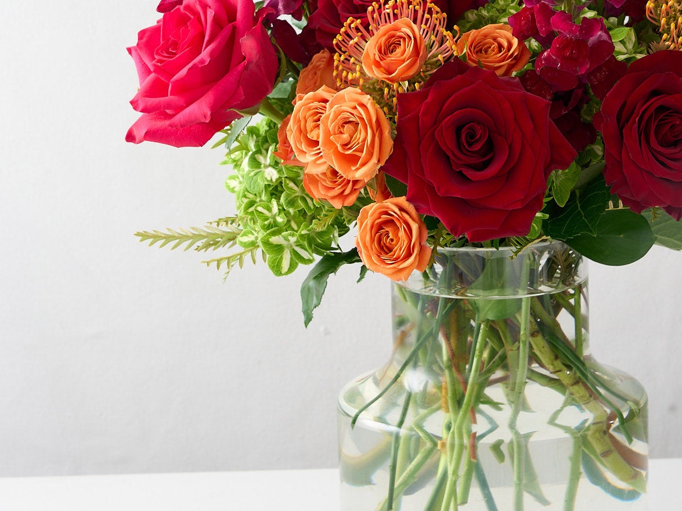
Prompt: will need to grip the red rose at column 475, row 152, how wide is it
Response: about 0.085 m

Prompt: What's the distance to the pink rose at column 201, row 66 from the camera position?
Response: about 0.801 m

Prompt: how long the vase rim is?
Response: about 0.103 m

